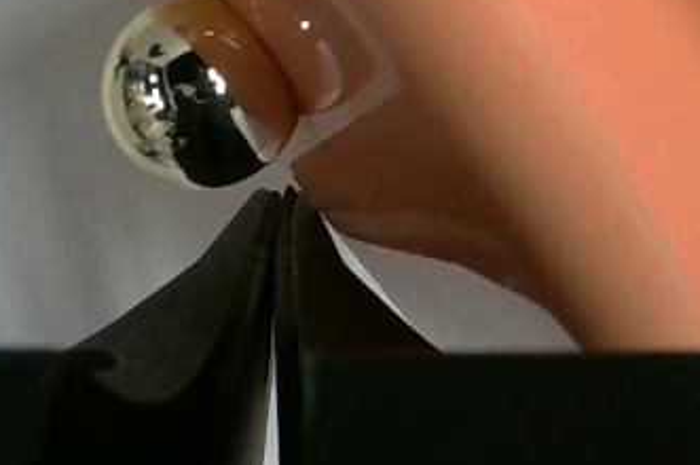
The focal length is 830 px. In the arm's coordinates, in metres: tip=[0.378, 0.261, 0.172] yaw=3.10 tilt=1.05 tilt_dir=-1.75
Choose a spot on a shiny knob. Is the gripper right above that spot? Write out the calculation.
Shiny knob: pixel (199, 104)
Going straight down, the gripper lands at: (280, 210)
Offset right in the image: about -0.018 m
Offset up in the image: about 0.011 m
Image right, in the arm's axes = (cos(yaw), sin(yaw)) = (cos(3.10), sin(3.10)) = (-0.999, 0.042)
Image up, in the arm's axes = (-sin(yaw), cos(yaw)) = (-0.042, -0.999)
Move = offset right * image right + offset up * image up = -0.018 * (-0.999, 0.042) + 0.011 * (-0.042, -0.999) = (0.018, -0.012) m
Goal = tip + move = (0.378, 0.261) + (0.018, -0.012) = (0.396, 0.249) m
Distance to move = sqrt(0.018^2 + (-0.012)^2) = 0.022 m
Lined up (within 0.02 m)? 0.022 >= 0.02, so no
